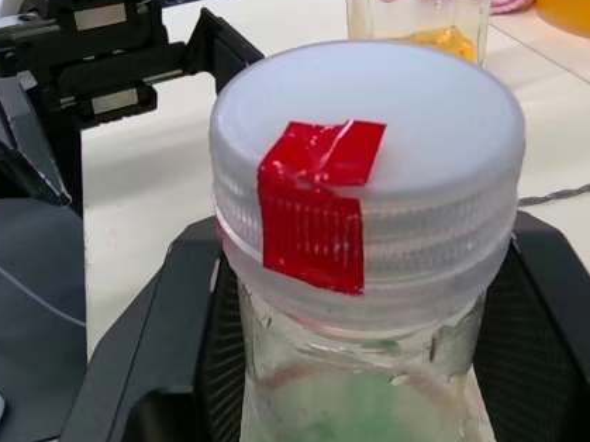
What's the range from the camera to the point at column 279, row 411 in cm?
8.3

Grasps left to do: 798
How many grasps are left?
There are 798 grasps left to do.

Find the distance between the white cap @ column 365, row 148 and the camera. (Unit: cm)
5.8

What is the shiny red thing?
A piece of red tape

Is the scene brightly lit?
Yes, the light is bright enough to see the lid and the pale table clearly.

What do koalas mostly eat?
Koalas mostly eat eucalyptus leaves.

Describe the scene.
A clear container with a translucent white screw lid fills the middle of the view, held close to black gripper parts. Behind it is a pale tabletop with another clear container and something orange near the top edge. Black mechanical parts show at the upper left.

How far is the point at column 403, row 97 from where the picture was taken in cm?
6.7

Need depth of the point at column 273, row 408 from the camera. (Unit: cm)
8.3

